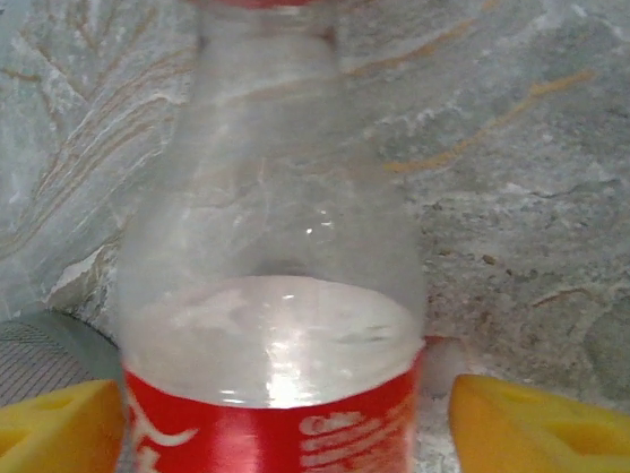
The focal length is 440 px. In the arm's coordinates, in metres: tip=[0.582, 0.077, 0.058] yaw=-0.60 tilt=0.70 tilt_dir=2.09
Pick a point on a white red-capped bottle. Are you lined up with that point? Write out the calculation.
White red-capped bottle: pixel (319, 234)
Going straight down, the gripper lands at: (287, 399)
Gap right in the image ≈ -0.009 m (as if seen from straight overhead; perspective puts the point's pixel right of the landing spot)
Gap up in the image ≈ 0.031 m
Image right, in the arm's axes = (cos(yaw), sin(yaw)) = (cos(-0.60), sin(-0.60)) = (0.825, -0.565)
Image up, in the arm's axes = (-sin(yaw), cos(yaw)) = (0.565, 0.825)
Move = gap right · image right + gap up · image up = -0.009 · (0.825, -0.565) + 0.031 · (0.565, 0.825) = (0.010, 0.031) m
New position = tip + move = (0.582, 0.077) + (0.010, 0.031) = (0.592, 0.108) m
Distance to move = √(0.010² + 0.031²) = 0.033 m
Lined up (within 0.02 m)? 0.033 ≥ 0.02, so no
